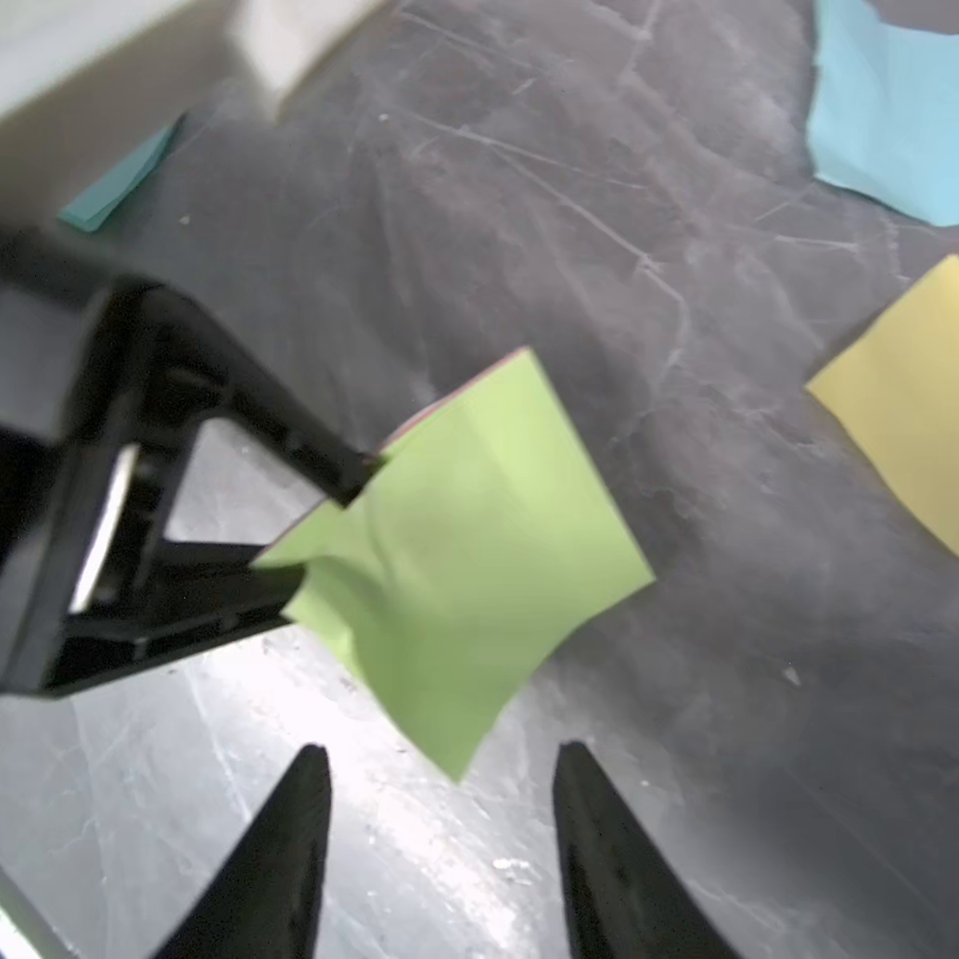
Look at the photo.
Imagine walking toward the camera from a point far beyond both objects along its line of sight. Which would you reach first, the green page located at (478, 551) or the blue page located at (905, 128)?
the blue page

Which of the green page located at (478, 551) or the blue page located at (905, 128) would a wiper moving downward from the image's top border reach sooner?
the blue page

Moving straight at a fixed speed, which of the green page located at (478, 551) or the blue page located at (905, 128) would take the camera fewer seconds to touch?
the green page

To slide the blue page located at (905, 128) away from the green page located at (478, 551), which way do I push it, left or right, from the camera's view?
right

